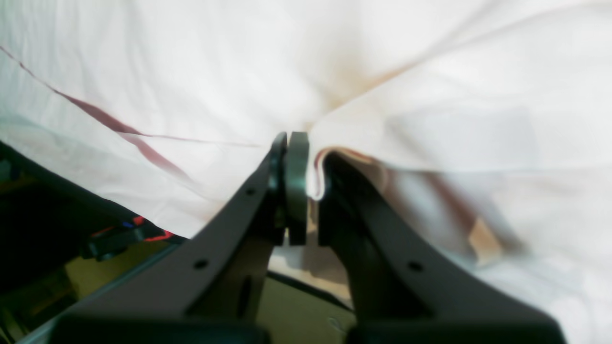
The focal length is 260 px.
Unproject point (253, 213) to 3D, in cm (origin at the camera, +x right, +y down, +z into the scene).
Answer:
(-1.5, 1.2, 7.5)

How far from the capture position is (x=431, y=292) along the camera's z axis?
5.2 centimetres

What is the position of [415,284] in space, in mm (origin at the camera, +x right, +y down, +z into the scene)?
(22, 23, 54)

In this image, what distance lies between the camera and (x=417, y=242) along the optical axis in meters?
0.066

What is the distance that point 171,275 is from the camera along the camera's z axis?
0.055 m

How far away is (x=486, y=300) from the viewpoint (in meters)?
0.051

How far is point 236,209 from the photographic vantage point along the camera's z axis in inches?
3.04

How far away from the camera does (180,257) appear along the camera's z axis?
0.060 metres

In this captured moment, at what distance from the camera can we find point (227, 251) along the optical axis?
0.062m

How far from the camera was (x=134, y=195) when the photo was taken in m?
0.242

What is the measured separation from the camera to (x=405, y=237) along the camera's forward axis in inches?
2.65

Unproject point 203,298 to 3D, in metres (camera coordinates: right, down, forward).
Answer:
(-0.020, 0.025, 0.051)
